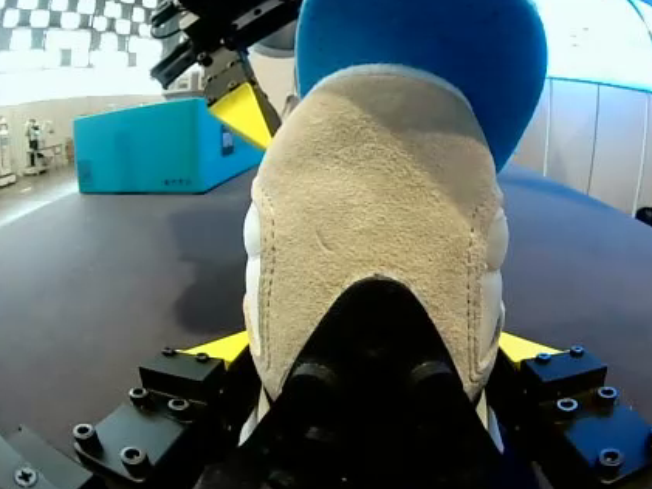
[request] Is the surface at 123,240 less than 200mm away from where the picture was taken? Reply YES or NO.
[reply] NO
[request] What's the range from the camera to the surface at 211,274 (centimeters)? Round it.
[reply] 24cm
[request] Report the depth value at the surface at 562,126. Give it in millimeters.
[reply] 1831mm
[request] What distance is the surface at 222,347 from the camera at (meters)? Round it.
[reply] 0.10m
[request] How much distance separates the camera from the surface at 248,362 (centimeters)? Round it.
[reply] 10cm
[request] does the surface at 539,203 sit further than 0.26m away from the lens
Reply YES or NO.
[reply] YES
